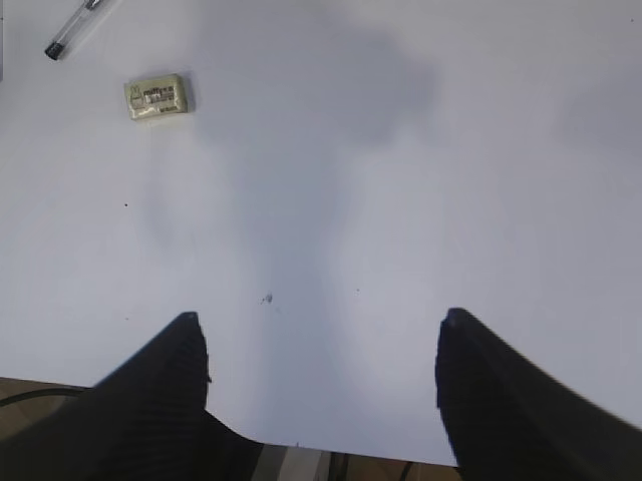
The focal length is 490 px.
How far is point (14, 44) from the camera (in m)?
0.304
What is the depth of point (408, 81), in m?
0.286
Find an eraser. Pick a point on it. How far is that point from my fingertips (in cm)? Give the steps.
Where the fingertips would meet: at (318, 324), depth ≈ 12.1 cm
Eraser: at (155, 97), depth ≈ 28.9 cm
Forward = object depth - fingertip depth = 28.9 - 12.1 = 16.8 cm
Right of the fingertips ≈ -9.6 cm
Down from the fingertips ≈ -9.8 cm
Straight-line distance = sqrt(forward^2 + right^2 + down^2) = sqrt(16.8^2 + (-9.6)^2 + (-9.8)^2) = 21.7 cm
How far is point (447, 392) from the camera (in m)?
0.110
